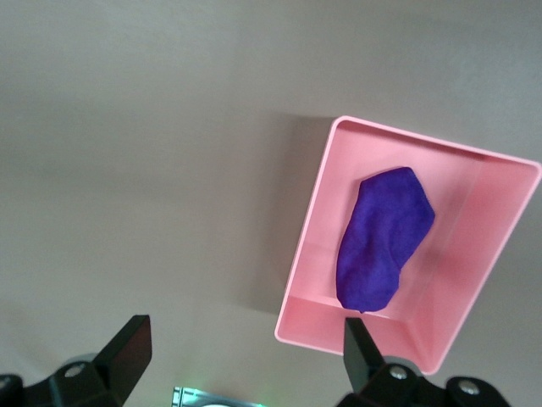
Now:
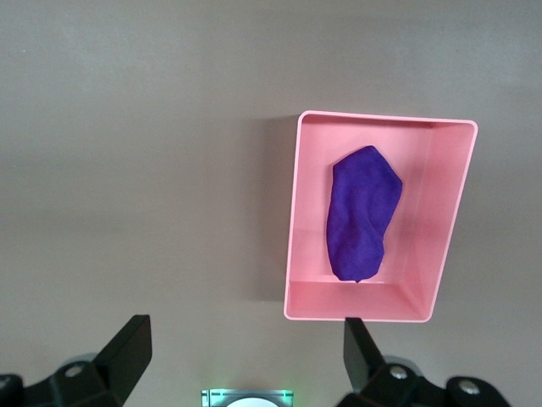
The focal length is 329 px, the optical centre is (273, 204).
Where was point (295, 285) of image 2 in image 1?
[293, 301]
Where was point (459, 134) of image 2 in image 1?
[516, 175]
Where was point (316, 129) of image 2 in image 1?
[350, 137]
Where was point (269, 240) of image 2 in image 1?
[275, 248]
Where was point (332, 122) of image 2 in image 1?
[370, 133]
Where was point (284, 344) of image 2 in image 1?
[270, 359]
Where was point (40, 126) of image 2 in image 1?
[51, 79]
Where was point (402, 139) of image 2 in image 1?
[445, 167]
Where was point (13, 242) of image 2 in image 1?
[6, 196]
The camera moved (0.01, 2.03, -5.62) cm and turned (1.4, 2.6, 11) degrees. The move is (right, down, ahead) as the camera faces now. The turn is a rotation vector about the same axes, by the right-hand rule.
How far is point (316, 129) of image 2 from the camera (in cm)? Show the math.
Same point in image 1: (350, 137)
Lens distortion: small
Corrected for the turn = (350, 137) rotated by (-1.4, -2.6, -11) degrees = (321, 134)
Disparity in x = 321 - 316 = 5 px, too small to triangulate
Depth by eye: about 52.3 cm
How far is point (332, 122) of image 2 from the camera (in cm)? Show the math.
Same point in image 1: (370, 133)
Lens distortion: small
Corrected for the turn = (370, 133) rotated by (-1.4, -2.6, -11) degrees = (339, 127)
Disparity in x = 339 - 332 = 7 px, too small to triangulate
Depth by eye: about 51.9 cm
